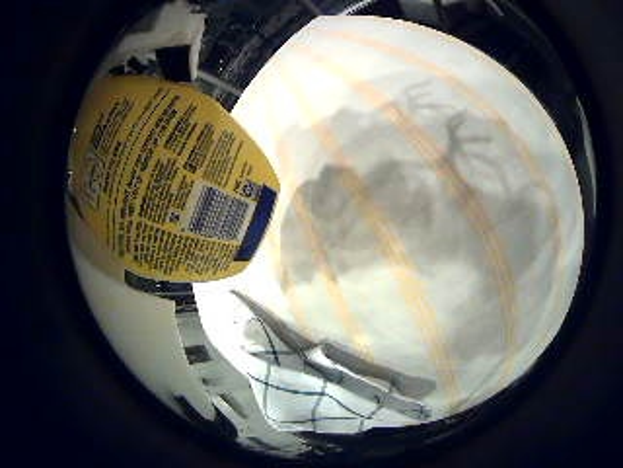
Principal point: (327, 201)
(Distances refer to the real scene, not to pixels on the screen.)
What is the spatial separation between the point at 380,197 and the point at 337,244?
5.5cm

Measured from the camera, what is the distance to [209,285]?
362 mm

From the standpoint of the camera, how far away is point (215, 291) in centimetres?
32.3

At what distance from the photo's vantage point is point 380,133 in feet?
0.397

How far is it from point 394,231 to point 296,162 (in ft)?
0.438

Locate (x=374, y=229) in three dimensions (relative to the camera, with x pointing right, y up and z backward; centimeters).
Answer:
(3.5, -2.7, -11.0)

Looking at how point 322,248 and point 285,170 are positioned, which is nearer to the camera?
point 322,248

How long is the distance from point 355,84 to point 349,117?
5.1 centimetres

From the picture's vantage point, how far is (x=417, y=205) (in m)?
0.096

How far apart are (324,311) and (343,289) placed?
0.036m

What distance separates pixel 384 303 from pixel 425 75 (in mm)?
210

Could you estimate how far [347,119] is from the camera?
14.4 centimetres

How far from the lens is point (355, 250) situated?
11.6 centimetres

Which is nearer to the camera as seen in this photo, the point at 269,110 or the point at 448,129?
the point at 448,129

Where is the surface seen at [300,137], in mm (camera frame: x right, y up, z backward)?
(-39, 74, -182)

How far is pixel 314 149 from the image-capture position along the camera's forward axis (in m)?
0.163

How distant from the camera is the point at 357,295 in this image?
0.106 meters

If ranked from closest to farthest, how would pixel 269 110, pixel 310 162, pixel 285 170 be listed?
pixel 310 162
pixel 285 170
pixel 269 110

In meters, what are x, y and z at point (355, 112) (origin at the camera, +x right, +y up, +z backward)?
(0.026, 0.086, -0.140)

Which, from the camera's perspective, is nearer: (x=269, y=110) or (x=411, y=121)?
(x=411, y=121)

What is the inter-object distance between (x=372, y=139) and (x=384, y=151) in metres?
0.017

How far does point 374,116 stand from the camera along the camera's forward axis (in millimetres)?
127

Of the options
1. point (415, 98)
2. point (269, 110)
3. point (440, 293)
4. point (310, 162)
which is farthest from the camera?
point (269, 110)
